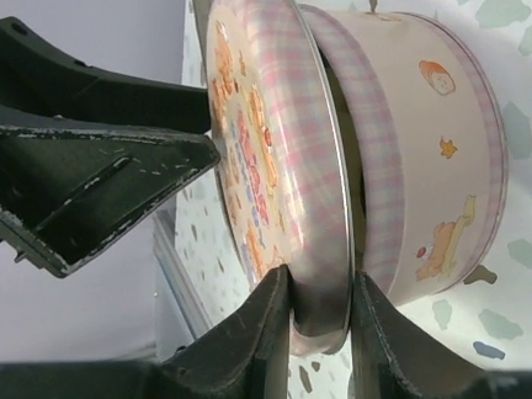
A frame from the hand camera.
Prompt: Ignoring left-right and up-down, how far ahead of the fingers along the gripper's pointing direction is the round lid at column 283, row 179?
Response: The round lid at column 283, row 179: 0.7 cm.

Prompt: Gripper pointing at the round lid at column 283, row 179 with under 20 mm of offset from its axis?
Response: No

